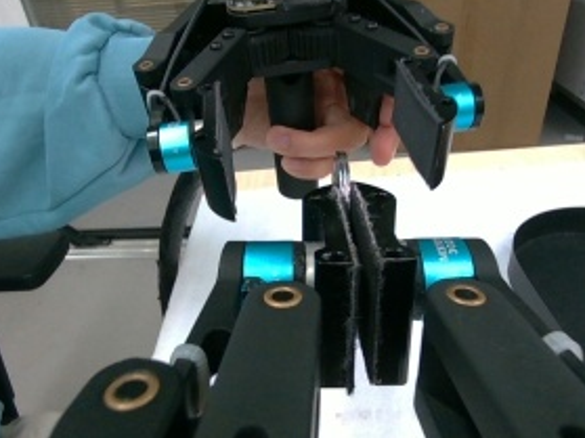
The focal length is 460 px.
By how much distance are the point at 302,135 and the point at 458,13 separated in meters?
1.815

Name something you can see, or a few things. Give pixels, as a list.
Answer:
- ring (340, 170)

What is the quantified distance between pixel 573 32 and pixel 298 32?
8.125 feet

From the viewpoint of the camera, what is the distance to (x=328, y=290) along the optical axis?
8.2 cm

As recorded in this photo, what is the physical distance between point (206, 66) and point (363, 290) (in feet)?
0.351

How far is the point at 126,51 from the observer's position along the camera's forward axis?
297 mm

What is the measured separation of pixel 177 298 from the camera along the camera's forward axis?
0.418 m

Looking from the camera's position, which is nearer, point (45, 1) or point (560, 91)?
point (560, 91)

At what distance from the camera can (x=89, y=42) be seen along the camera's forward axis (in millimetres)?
294

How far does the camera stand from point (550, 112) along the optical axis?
7.398ft

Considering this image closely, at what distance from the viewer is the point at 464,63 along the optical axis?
1854 mm

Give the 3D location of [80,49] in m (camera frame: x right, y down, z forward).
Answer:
(-0.137, -0.110, 0.293)

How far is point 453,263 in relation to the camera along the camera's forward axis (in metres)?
0.081

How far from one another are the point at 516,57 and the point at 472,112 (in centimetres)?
199.1

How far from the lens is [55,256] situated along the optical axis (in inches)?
20.40

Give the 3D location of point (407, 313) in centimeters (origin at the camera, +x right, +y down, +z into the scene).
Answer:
(2.0, 1.7, 8.1)

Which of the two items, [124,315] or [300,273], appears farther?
[124,315]

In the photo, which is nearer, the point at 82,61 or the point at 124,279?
the point at 82,61
